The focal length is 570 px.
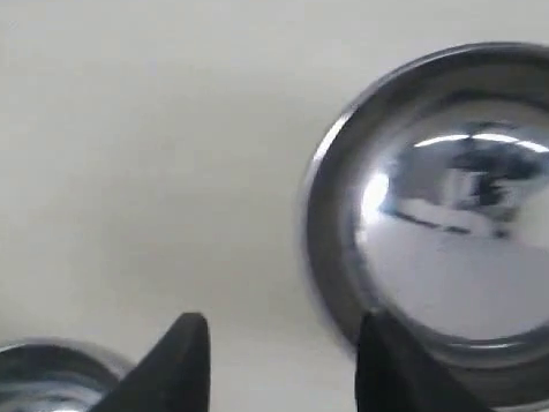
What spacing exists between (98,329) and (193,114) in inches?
5.04

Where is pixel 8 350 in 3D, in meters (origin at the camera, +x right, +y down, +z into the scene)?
(-0.115, 0.063, 0.252)

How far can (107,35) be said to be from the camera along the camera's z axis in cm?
35.8

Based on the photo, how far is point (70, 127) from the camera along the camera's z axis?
13.62 inches

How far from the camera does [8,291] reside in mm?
326

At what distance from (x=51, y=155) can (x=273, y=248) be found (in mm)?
153

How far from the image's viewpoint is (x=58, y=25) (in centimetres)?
37.2

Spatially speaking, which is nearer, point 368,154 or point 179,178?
point 368,154

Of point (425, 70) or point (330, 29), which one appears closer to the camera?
point (425, 70)

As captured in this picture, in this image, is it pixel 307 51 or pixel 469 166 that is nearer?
pixel 469 166

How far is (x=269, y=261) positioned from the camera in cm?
28.9

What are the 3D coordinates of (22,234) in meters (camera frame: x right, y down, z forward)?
(-0.146, 0.017, 0.334)

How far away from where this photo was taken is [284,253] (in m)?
0.288

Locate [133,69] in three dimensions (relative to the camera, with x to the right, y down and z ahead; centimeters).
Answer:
(-8.5, -8.2, 34.6)

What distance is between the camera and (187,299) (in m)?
0.296

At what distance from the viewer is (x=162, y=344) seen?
0.102m

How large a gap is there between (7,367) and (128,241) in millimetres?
87

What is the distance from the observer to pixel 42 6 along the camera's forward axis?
0.380 metres

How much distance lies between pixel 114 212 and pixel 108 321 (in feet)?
0.196

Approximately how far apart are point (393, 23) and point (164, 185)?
15.3cm

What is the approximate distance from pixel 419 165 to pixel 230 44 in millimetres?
149
